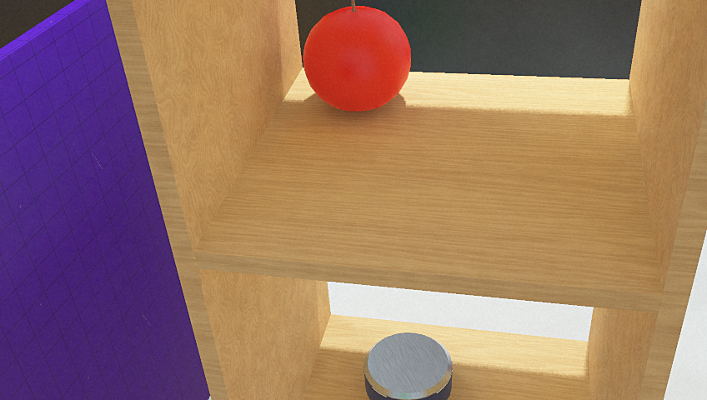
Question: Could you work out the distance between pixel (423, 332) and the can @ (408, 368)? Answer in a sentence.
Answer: I get 0.090 meters.

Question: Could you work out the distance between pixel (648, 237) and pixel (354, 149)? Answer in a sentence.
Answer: I get 0.210 meters.

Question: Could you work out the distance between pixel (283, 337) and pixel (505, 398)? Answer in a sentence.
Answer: I get 0.226 meters.

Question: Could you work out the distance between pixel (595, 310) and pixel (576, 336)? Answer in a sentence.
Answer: I get 0.085 meters.

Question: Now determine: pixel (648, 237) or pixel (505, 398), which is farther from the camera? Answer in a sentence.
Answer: Pixel (505, 398) is more distant.

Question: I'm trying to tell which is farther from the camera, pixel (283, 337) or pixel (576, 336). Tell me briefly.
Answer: Pixel (576, 336), by depth.

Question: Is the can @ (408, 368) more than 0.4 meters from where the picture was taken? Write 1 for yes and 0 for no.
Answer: 1

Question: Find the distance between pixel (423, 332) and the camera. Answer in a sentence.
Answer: I'd estimate 0.814 meters.

